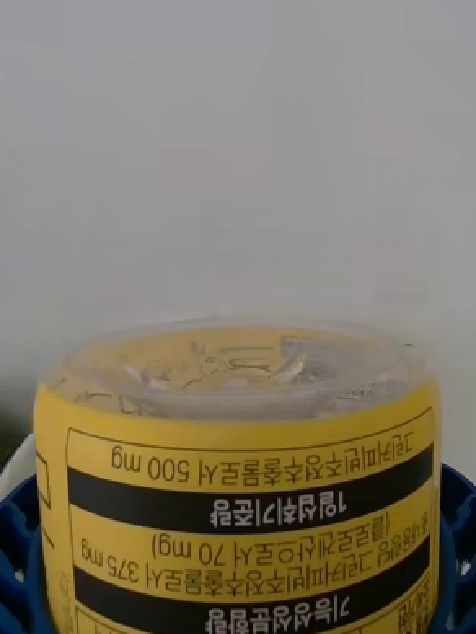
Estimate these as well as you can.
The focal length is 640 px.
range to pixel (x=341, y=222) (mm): 330
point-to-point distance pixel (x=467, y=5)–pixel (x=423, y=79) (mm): 35
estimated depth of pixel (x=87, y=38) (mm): 267
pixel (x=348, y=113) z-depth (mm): 289
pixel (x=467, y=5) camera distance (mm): 255
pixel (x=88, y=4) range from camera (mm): 257
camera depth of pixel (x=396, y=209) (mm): 324
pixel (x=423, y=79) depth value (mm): 277
